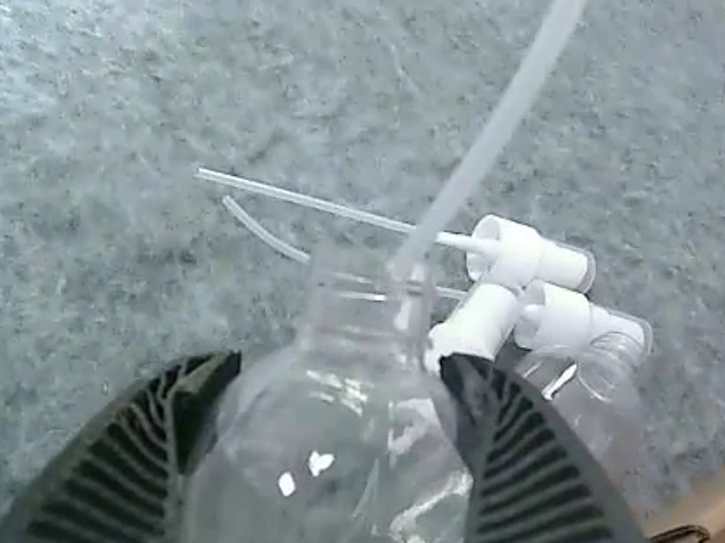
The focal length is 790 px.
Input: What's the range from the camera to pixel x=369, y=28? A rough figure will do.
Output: 0.33 meters
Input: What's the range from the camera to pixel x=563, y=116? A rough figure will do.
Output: 0.35 meters
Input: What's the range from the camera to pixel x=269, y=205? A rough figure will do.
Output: 0.26 meters
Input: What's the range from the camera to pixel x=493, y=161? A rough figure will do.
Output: 0.32 meters
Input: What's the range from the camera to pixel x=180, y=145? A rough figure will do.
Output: 0.26 meters
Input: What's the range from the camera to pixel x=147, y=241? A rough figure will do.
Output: 0.24 meters
